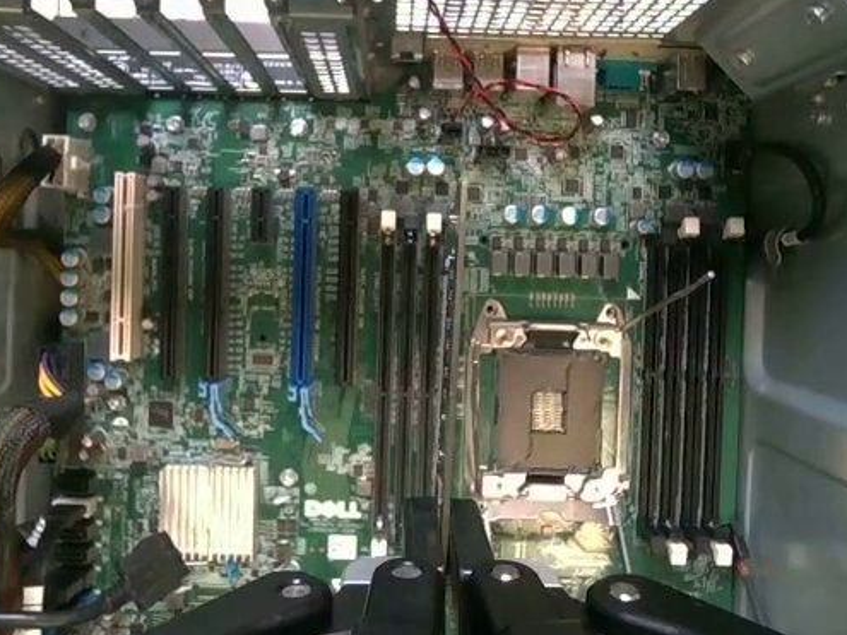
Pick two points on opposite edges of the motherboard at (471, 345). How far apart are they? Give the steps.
Real size ≈ 30.8 cm
Edge pixels: (85, 372), (739, 328)
Size in pixels = √((739 − 85)² + (372 − 328)²) = 655 px
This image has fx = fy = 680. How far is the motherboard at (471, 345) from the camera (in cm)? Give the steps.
Distance = focal length × real size ÷ size in pixels = 680 × 30.8 ÷ 655 = 32.0 cm
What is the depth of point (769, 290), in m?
0.304
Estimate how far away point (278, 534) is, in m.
0.320
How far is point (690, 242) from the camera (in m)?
0.309
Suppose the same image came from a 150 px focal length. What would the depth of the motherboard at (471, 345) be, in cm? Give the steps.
Distance = focal length × real size ÷ size in pixels = 150 × 30.8 ÷ 655 = 7.1 cm
